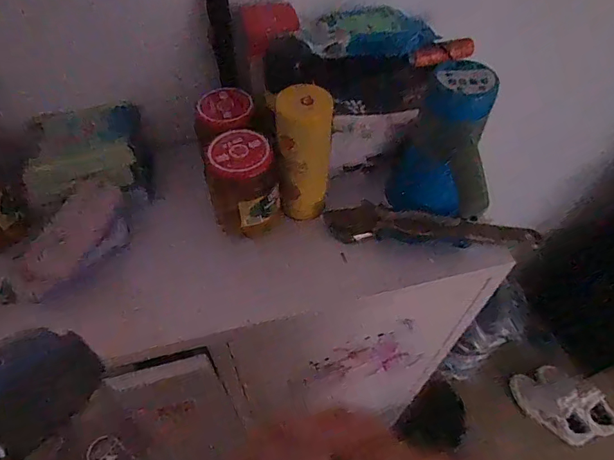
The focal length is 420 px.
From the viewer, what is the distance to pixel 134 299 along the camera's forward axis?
1.975 feet

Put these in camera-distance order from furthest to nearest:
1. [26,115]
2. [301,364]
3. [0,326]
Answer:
1. [301,364]
2. [26,115]
3. [0,326]

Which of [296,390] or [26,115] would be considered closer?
[26,115]

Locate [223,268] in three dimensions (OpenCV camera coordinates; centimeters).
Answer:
(-13.5, 6.2, 66.7)

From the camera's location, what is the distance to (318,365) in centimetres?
69.3

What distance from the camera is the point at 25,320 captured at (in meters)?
0.518

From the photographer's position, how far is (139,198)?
62.1 cm

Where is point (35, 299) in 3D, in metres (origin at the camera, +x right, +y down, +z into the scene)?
(-0.356, 0.091, 0.531)

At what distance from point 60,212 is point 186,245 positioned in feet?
0.600

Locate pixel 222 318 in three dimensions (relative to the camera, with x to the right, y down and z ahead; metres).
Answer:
(-0.133, 0.140, 0.656)

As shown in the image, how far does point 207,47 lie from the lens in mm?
583

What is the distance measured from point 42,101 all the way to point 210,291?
36.4 cm

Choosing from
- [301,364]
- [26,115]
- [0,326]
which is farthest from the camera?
[301,364]

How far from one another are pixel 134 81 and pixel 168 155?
11.6cm

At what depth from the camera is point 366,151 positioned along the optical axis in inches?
24.41

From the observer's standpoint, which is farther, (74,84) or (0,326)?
(74,84)

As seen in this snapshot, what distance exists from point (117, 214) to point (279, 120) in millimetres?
285

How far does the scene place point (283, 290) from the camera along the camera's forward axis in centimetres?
65.8

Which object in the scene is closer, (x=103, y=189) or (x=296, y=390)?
(x=103, y=189)

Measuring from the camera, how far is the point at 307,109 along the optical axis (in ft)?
1.656

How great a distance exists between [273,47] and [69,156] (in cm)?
33.0

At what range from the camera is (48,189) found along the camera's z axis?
567 mm

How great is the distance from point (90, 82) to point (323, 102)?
13.57 inches
